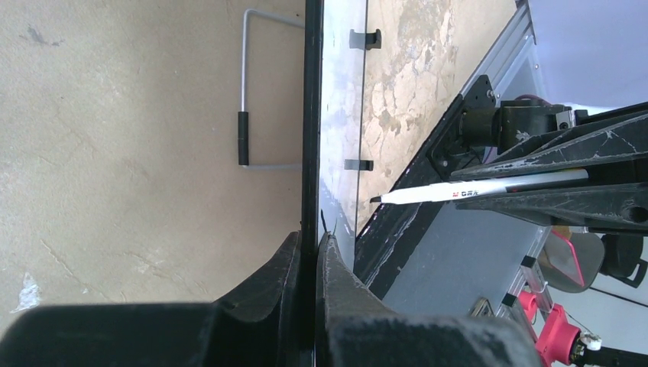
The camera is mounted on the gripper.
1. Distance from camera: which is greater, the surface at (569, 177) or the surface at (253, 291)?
The surface at (569, 177)
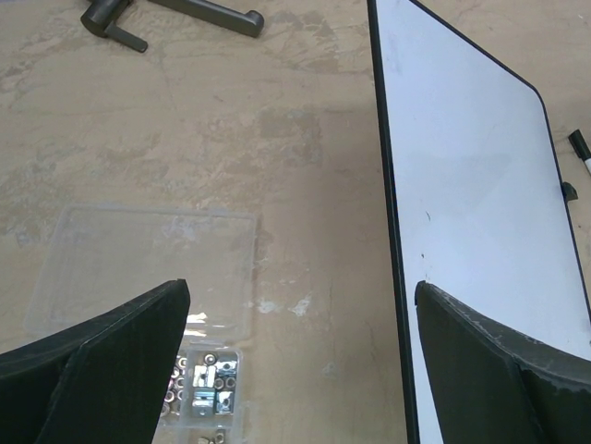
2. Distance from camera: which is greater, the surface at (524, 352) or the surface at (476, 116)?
The surface at (476, 116)
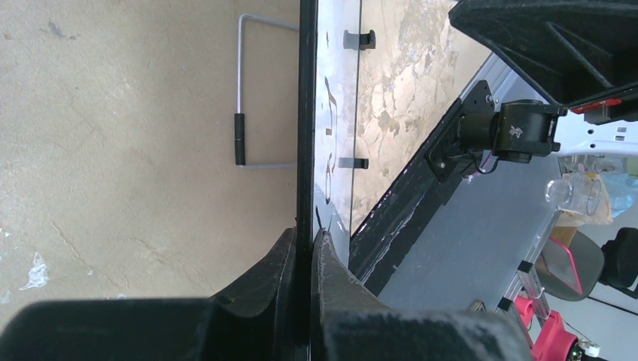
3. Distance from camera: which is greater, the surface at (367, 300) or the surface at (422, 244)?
The surface at (422, 244)
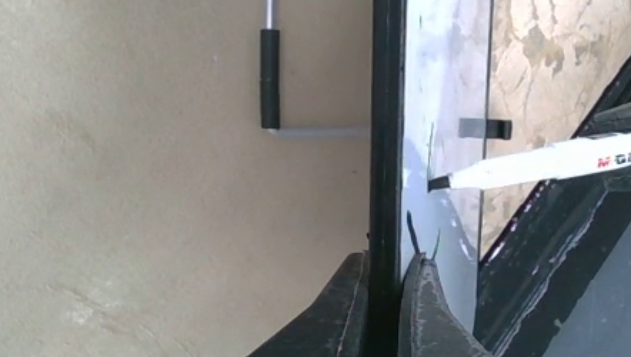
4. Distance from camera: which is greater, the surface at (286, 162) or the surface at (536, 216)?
The surface at (536, 216)
